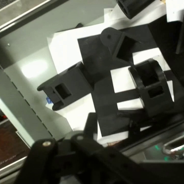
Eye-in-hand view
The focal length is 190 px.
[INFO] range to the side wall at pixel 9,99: 11.9 in
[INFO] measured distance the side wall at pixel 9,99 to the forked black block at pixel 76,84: 4.2 in
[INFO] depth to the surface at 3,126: 36.7 in
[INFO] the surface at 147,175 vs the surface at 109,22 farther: The surface at 109,22
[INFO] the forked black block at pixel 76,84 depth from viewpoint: 11.1 in
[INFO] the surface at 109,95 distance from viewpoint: 13.1 in
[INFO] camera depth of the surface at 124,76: 12.6 in
